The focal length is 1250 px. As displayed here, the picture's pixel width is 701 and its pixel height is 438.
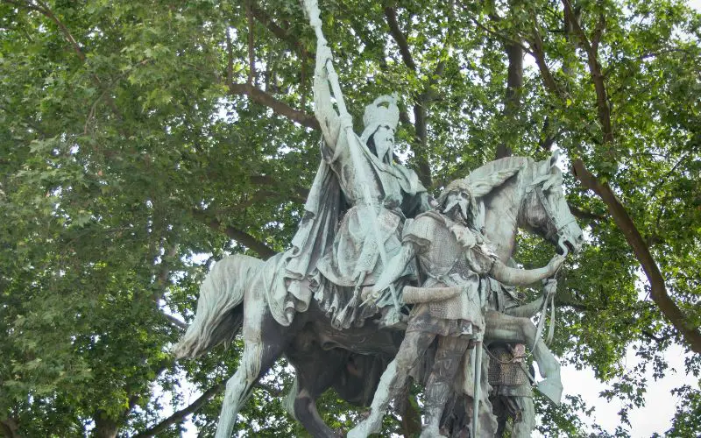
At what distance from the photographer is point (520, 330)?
9328mm

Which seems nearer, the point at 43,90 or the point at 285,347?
the point at 285,347

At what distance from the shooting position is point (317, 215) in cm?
1029

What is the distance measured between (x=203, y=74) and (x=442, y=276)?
589cm

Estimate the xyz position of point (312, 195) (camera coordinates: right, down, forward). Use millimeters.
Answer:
(-315, -192, 10320)

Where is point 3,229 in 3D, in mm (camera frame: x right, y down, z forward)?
(-3918, 114, 14078)

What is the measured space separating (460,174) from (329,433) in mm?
6084

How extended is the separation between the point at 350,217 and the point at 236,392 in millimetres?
1670

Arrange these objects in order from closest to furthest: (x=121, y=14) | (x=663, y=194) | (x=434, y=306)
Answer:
(x=434, y=306) < (x=121, y=14) < (x=663, y=194)

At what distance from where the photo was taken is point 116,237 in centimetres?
1496

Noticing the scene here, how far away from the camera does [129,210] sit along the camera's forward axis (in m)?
15.2

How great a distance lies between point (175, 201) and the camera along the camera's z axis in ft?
50.1

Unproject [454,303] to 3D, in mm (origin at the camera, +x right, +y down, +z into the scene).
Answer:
(745, 607, 8961)

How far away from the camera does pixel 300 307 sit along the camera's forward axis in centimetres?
988

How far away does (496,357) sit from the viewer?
9500 millimetres

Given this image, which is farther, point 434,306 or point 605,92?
point 605,92

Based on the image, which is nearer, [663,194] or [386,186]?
[386,186]

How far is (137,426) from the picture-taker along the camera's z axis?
17641mm

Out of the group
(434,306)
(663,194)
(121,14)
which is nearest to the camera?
(434,306)

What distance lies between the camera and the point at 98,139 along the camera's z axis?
565 inches

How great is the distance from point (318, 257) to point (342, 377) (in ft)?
4.13

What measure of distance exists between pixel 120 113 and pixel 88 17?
1.27 metres

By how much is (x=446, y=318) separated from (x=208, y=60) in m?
6.15
